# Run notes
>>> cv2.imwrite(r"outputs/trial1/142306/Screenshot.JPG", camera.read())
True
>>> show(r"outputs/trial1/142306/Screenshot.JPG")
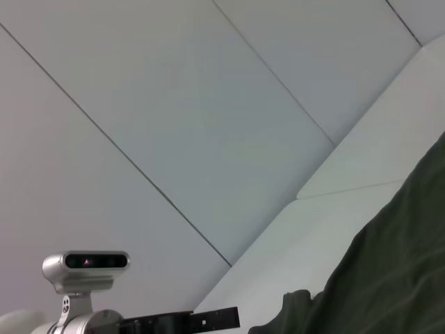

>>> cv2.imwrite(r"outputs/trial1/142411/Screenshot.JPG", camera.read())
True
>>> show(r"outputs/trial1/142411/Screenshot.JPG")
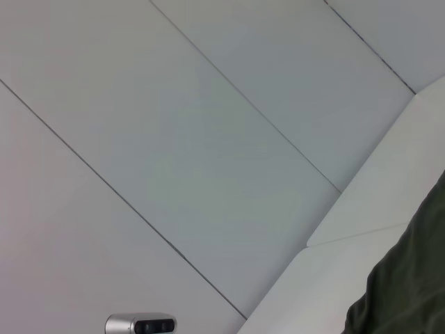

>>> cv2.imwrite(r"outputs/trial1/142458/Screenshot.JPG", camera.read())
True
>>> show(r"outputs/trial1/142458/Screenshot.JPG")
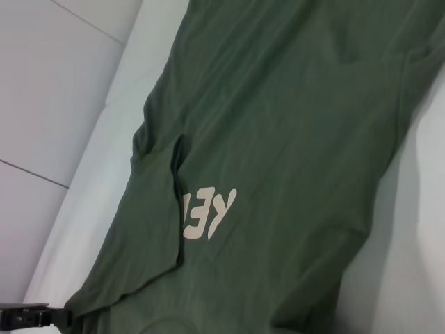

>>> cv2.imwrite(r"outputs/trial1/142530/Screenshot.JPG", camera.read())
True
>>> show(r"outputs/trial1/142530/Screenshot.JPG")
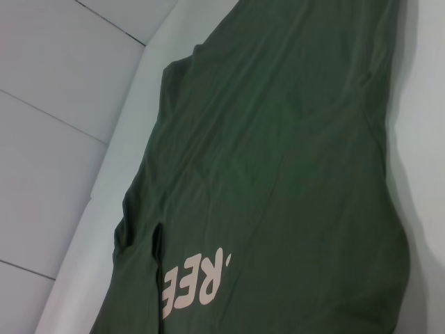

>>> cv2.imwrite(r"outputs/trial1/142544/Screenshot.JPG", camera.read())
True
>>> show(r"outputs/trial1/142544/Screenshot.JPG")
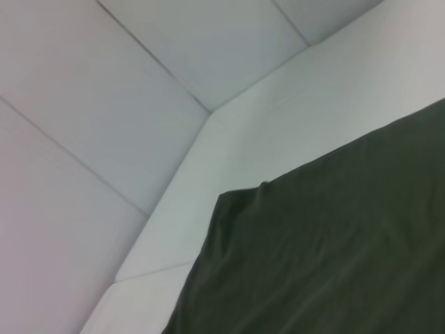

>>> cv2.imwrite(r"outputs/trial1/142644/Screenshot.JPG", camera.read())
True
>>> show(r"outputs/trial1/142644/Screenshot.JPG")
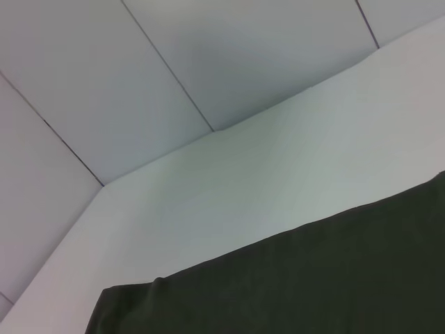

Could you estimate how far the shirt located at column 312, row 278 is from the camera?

Maybe 17.4 inches.

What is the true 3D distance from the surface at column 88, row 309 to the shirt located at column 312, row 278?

Straight line: 15.9 inches.

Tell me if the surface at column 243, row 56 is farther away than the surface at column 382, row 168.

yep

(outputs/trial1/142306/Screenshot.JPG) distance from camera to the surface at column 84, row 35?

34.1 inches, roughly.

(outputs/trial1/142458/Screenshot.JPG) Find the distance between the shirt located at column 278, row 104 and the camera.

Somewhere near 15.0 inches.

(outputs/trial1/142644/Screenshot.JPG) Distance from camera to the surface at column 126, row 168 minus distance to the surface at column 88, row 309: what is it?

by 17.9 inches

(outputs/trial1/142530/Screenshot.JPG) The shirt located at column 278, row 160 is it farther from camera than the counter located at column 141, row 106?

nope

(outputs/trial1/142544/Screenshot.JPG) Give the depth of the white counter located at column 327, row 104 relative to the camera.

The white counter located at column 327, row 104 sits about 29.1 inches away.

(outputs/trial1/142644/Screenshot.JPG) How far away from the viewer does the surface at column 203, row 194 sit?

Around 30.1 inches.

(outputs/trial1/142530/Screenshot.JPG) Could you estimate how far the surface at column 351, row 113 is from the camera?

That's 13.1 inches.

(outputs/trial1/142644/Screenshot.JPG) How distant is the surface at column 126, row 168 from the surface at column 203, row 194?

roughly 17.1 inches

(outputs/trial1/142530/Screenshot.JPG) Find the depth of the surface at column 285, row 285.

About 12.0 inches from the camera.

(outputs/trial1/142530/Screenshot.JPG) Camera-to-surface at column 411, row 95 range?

Estimated at 11.7 inches.

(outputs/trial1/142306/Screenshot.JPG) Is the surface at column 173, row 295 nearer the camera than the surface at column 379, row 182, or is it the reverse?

Pretty sure it's the surface at column 379, row 182.

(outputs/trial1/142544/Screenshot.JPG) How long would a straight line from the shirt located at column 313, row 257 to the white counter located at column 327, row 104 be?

Around 13.3 inches.

